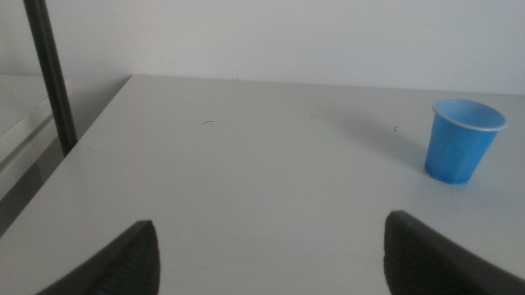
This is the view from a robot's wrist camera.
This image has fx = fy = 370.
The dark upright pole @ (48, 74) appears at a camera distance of 38cm.
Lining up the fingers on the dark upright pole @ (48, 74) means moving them 22cm to the left and 0cm up.
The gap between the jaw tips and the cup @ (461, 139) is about 33cm.
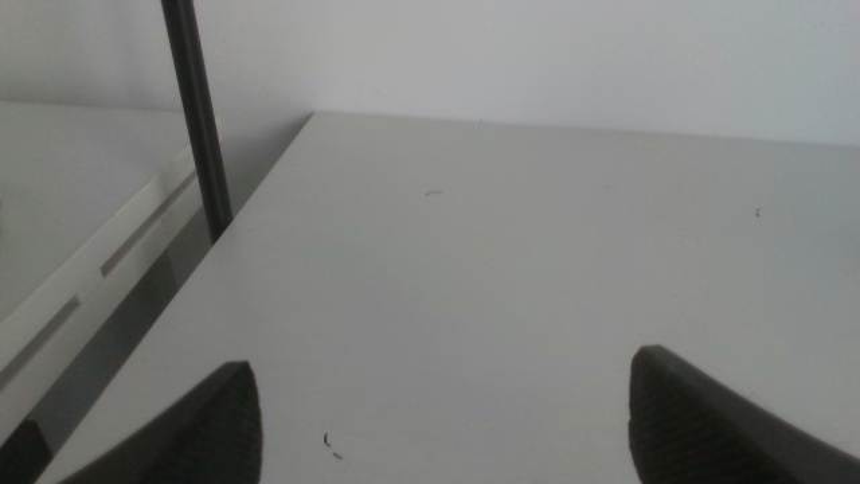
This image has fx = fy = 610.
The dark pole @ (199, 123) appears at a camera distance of 40cm.
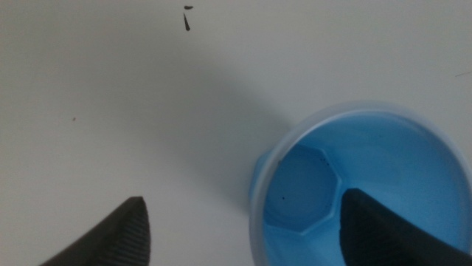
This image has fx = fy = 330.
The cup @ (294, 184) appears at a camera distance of 18cm.
